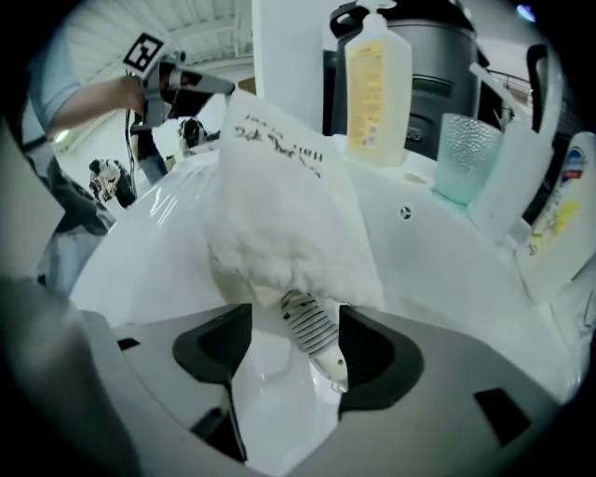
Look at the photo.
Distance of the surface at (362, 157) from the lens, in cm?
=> approx. 21.9 cm
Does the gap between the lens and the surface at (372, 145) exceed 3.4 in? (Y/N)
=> Y
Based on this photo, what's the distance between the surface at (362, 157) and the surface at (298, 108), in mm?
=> approx. 436 mm
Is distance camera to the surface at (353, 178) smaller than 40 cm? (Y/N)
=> Y
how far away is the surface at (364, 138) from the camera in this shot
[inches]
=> approx. 7.7 in
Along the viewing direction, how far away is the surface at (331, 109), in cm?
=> approx. 48.8 cm
